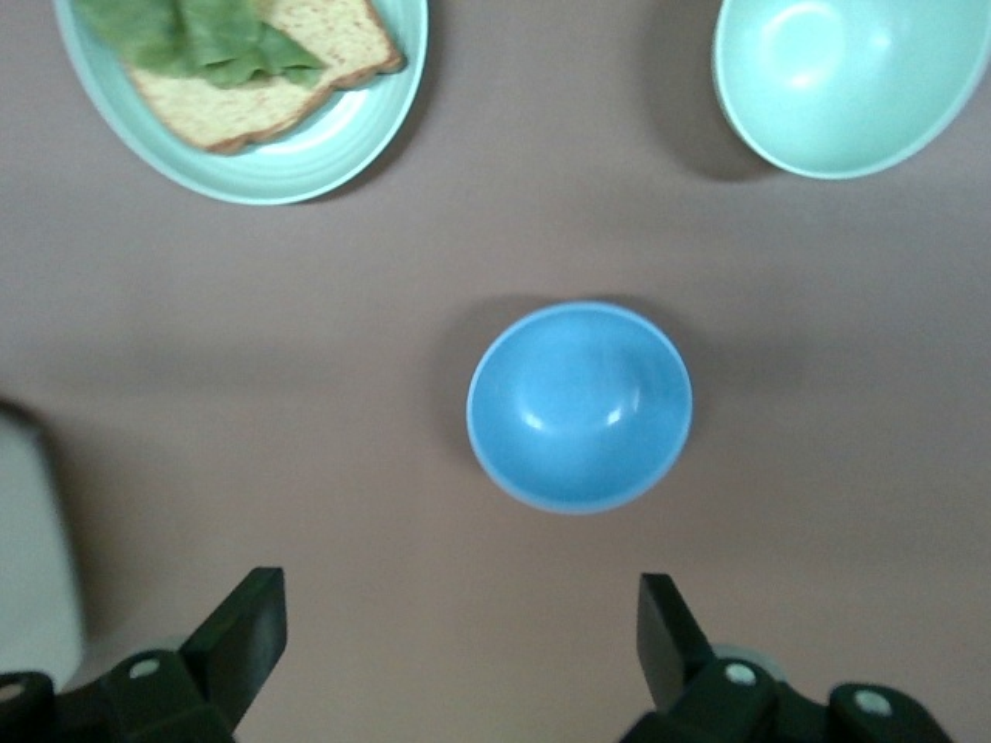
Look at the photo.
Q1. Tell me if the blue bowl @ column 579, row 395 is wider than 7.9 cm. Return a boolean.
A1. true

